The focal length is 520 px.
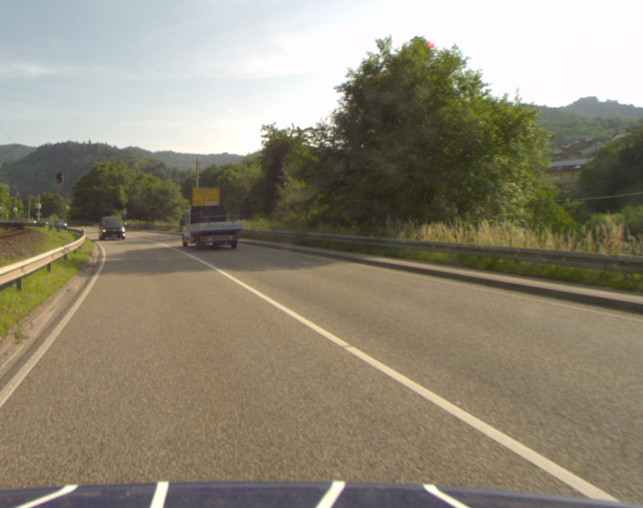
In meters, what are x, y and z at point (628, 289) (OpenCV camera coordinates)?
(4.98, 0.57, 11.09)

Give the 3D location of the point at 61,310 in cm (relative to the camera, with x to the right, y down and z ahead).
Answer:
(-499, 115, 920)

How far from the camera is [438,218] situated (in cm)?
2251

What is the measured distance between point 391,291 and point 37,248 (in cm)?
1773

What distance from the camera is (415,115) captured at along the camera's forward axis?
79.8ft

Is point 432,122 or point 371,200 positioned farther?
point 371,200

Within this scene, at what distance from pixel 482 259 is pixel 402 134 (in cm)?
1048

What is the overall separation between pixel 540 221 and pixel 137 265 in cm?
2891

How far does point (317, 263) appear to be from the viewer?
18820 millimetres

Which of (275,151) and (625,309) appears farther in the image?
(275,151)

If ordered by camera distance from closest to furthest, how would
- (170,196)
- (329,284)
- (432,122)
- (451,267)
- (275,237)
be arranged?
(329,284)
(451,267)
(432,122)
(275,237)
(170,196)

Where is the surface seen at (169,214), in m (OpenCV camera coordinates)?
(-20.90, -5.30, 68.71)

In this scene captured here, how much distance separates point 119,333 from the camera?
7.42 m

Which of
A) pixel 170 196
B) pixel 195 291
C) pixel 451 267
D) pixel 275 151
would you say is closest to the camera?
pixel 195 291

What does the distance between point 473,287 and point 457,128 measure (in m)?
11.3

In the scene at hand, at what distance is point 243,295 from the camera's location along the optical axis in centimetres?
1150

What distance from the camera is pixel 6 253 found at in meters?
16.4

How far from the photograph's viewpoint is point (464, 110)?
70.2 feet

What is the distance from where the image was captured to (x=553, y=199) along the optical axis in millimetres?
35246

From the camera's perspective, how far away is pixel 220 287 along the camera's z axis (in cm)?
1273

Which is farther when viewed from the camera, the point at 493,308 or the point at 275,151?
the point at 275,151

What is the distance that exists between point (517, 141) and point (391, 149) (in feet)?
16.5

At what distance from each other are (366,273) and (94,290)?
7.45 metres
